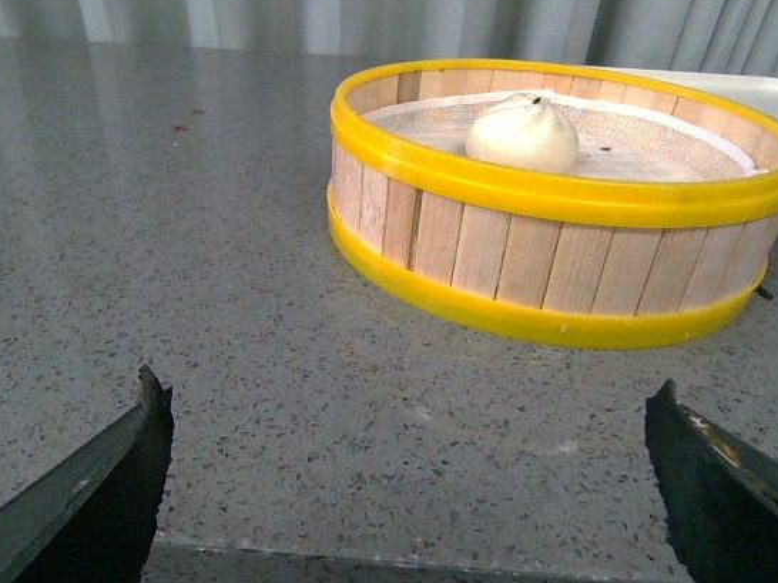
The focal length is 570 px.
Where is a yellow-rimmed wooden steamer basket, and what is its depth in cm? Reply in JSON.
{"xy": [526, 254], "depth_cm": 20.6}
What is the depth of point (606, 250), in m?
0.199
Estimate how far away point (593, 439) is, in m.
0.182
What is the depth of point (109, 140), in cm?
40.9
